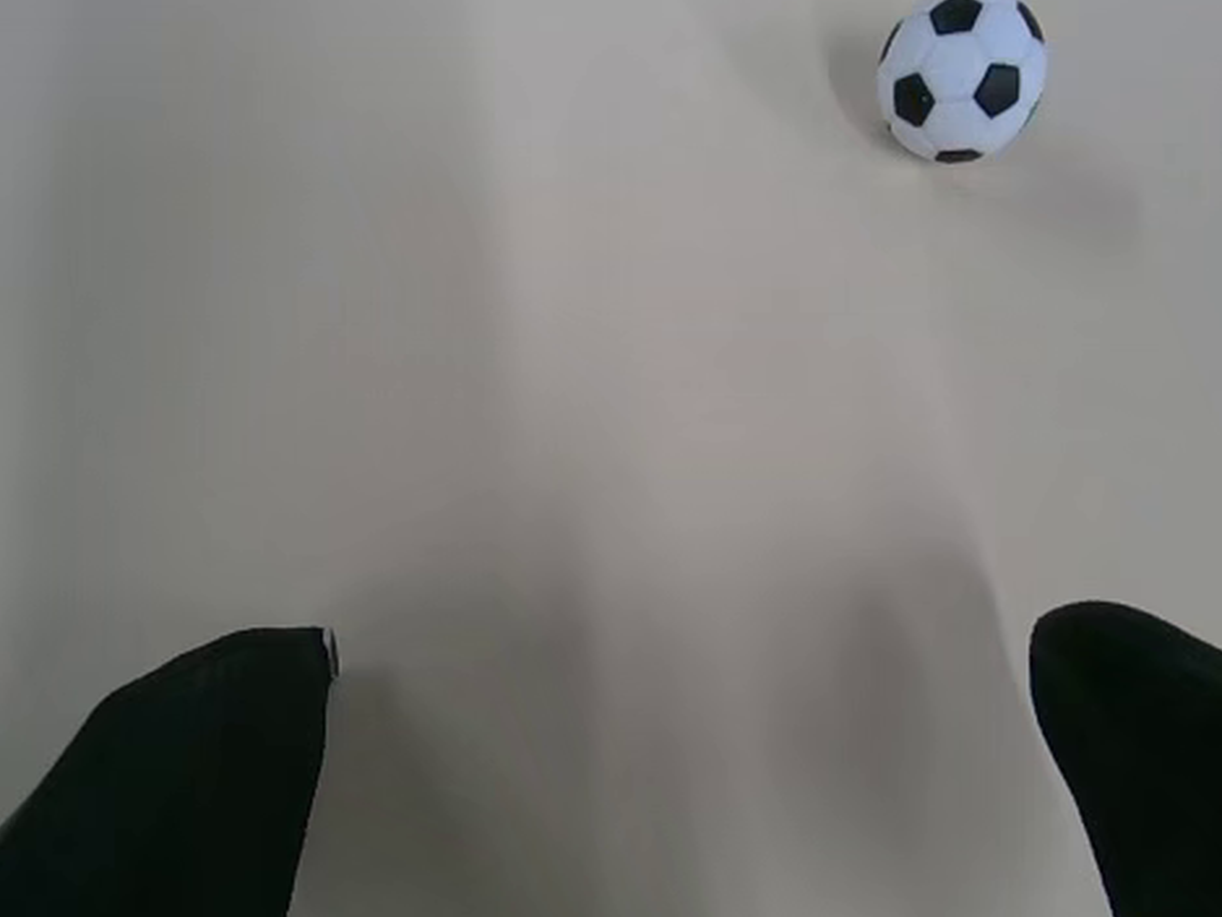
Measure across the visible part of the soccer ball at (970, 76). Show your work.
Physical span ≈ 2.0 cm
Endpoints: (880, 64), (1042, 87)
Span in the image = √((1042 - 880)² + (87 - 64)²) = 164 px
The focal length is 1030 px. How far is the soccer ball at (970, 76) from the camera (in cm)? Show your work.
Distance = focal length · physical span / span in the image = 1030 · 2.0 / 164 = 12.6 cm
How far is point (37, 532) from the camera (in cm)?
10.1
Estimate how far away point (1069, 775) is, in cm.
9.2
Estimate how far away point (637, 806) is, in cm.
10.4
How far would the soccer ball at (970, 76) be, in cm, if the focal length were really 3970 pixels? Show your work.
Distance = focal length · physical span / span in the image = 3970 · 2.0 / 164 = 48.4 cm
